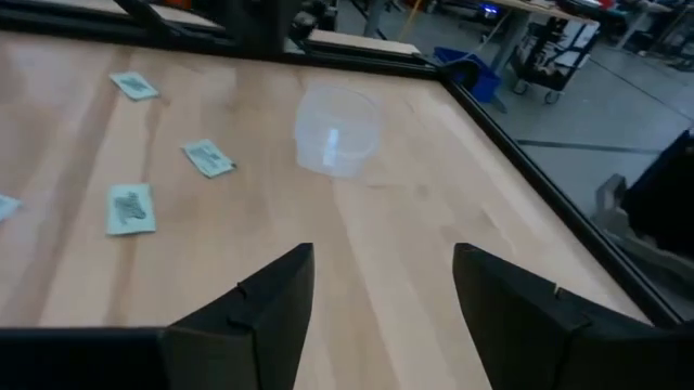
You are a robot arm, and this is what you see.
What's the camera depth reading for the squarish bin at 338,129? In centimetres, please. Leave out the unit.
44.0
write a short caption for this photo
small packets and a clear container on a wooden table
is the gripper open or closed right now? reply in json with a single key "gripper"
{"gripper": "open"}
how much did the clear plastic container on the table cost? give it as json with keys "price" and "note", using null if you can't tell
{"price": null, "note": "can't tell the price from the photo"}
